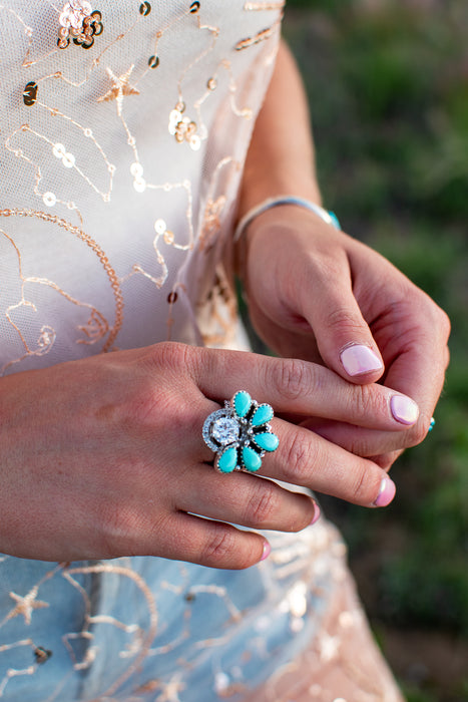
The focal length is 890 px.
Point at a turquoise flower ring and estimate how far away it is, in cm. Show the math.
Pixel: (240, 434)
Edges: (230, 472), (250, 395)
Span in the image = √((250 - 230)² + (472 - 395)²) = 80 px
True span ≈ 3.4 cm
Depth = focal length × true span / span in the image = 890 × 3.4 / 80 = 37.8 cm
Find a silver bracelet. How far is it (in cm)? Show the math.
Pixel: (285, 201)
Edges: (243, 217), (332, 212)
Span in the image = √((332 - 243)² + (217 - 212)²) = 89 px
True span ≈ 5.2 cm
Depth = focal length × true span / span in the image = 890 × 5.2 / 89 = 52.0 cm
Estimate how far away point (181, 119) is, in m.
0.44
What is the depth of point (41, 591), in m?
0.43
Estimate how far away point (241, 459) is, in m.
0.39
